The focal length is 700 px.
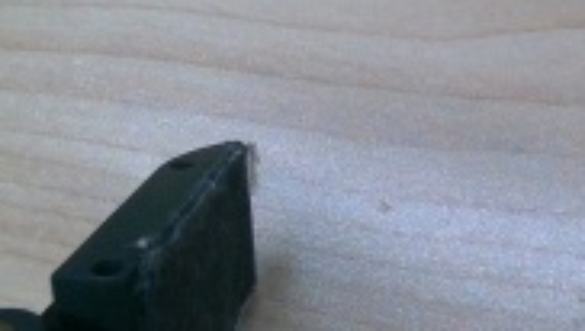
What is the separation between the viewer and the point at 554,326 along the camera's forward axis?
0.10 metres

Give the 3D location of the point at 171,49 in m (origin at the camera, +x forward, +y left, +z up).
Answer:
(0.131, 0.021, 0.021)

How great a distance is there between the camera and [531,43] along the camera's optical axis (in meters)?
0.12

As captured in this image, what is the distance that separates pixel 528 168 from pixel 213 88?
2.18 inches

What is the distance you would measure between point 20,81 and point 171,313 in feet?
0.25

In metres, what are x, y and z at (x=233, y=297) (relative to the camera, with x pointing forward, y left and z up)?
(0.086, 0.007, -0.016)

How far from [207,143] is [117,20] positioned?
3.3cm

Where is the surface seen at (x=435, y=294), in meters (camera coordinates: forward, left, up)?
(0.101, -0.021, -0.019)

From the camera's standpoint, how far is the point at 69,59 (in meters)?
0.13

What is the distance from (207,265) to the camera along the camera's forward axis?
78 mm

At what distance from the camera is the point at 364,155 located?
0.11m

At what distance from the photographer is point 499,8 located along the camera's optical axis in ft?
0.41

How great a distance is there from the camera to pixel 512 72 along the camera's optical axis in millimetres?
117

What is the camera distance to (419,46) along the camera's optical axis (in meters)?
0.12

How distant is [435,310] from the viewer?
0.327 ft
